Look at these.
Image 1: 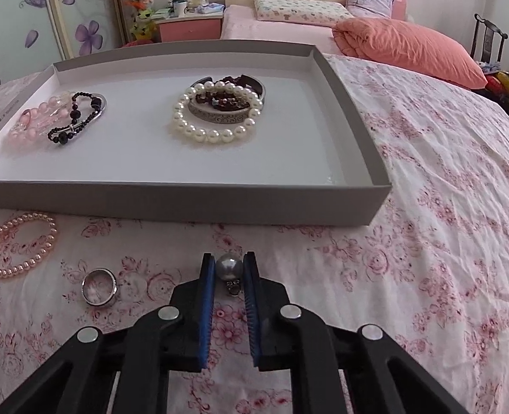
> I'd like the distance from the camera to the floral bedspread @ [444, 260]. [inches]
Approximately 5.3 inches.
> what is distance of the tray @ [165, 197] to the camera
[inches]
Close to 4.8 inches.
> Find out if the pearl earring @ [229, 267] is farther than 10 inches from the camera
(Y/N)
N
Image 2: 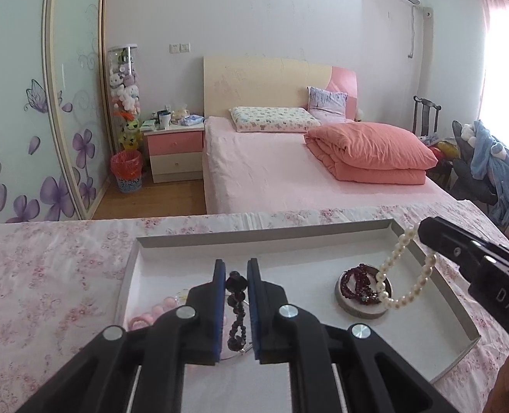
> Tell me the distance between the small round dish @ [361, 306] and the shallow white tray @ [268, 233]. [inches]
Best guess: 5.0 inches.
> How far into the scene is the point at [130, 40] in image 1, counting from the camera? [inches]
Looks like 66.3 inches.
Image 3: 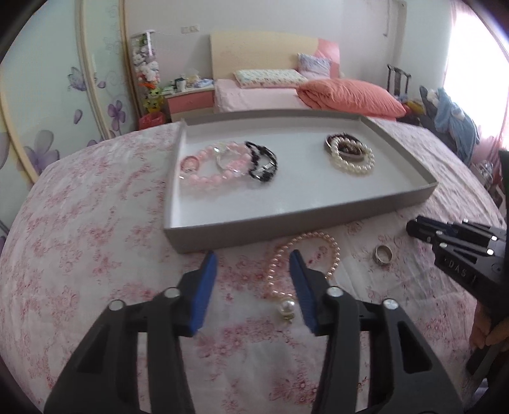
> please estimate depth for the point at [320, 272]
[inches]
Its depth is about 3.6 inches.
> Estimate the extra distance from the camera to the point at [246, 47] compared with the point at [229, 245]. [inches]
The point at [246, 47] is 53.1 inches farther back.
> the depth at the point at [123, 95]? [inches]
Around 52.4 inches.
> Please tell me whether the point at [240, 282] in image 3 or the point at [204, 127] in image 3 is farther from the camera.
The point at [204, 127] in image 3, it's more distant.
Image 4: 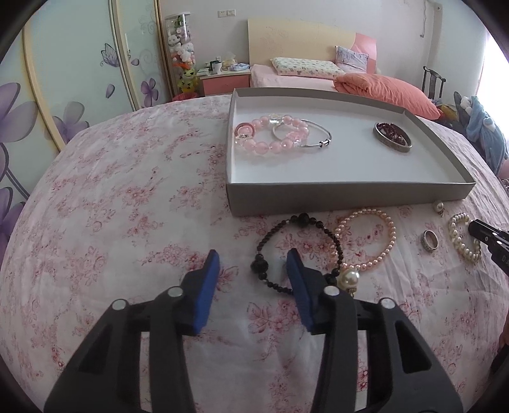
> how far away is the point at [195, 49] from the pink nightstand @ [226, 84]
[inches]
Somewhere around 24.2 inches.
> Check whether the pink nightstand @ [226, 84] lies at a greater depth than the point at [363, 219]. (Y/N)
Y
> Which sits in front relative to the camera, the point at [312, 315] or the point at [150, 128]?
I'd say the point at [312, 315].
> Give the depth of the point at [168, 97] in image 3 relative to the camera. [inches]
58.1 inches, roughly.
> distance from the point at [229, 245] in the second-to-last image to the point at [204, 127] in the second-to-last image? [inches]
~7.9 inches
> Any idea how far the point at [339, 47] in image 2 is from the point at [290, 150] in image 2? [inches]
About 57.0 inches.
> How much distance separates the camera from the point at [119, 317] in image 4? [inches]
Looks like 2.2 inches.
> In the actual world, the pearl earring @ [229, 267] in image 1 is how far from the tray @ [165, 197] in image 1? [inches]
About 1.8 inches.
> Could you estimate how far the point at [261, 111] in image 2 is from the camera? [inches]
The point at [261, 111] in image 2 sits about 70.2 inches away.
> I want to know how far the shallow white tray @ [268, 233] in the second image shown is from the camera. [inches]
Its depth is about 10.1 inches.
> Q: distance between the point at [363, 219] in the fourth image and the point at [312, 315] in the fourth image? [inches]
~4.3 inches
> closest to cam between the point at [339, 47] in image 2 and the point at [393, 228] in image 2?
It's the point at [393, 228] in image 2.
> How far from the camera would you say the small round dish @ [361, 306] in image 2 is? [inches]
Depth: 8.2 inches.
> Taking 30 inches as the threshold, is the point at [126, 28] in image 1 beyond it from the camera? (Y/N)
Y
